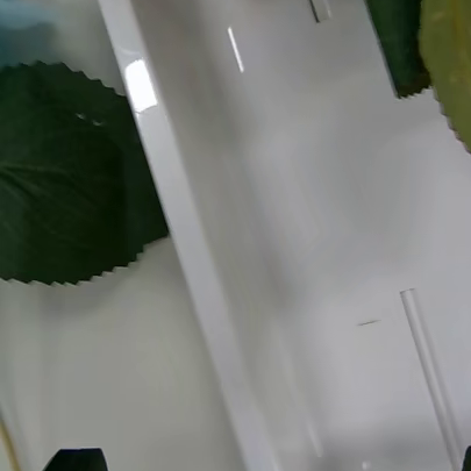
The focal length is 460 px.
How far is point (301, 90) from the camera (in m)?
0.18
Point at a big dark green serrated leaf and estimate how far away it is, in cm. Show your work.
Position in the image: (76, 180)
Edges: (83, 76), (83, 279)
Size in pixels = 279 - 76 = 203 px
Real size ~ 8.7 cm
Distance = focal length * real size / size in pixels = 460 * 8.7 / 203 = 19.7 cm
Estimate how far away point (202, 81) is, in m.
0.18
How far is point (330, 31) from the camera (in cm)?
17.4
